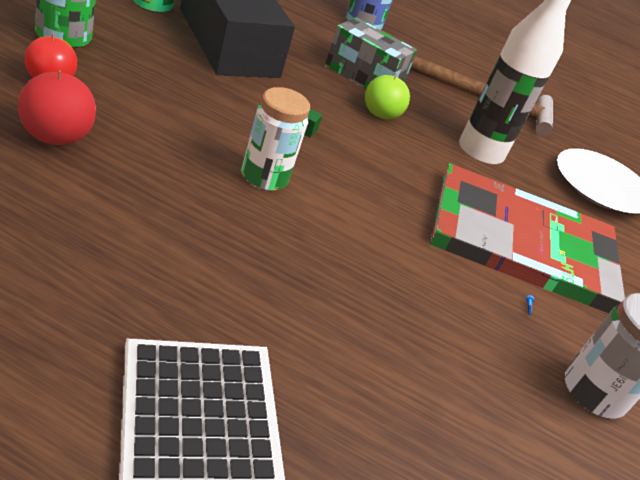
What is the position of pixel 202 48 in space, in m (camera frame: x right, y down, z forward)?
(-0.180, -0.293, 1.124)

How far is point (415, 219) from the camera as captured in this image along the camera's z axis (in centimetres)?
94.7

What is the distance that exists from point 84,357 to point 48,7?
549 mm

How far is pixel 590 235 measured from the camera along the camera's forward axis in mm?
994

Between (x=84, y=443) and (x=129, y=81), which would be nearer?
(x=84, y=443)

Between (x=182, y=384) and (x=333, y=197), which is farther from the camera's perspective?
(x=333, y=197)

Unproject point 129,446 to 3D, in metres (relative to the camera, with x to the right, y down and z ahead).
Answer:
(-0.150, 0.163, 0.578)

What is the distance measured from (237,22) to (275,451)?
0.644 m

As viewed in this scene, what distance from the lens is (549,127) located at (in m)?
1.220

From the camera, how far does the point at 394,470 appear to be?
0.649 m

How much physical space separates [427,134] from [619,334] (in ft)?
1.634

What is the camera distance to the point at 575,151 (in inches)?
46.44

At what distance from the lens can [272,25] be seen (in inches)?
41.64

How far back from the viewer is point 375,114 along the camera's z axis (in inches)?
43.49

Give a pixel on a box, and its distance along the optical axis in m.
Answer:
(368, 53), 1.150 m

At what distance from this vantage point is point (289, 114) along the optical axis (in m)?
0.831

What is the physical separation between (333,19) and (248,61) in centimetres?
33.2

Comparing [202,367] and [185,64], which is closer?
[202,367]
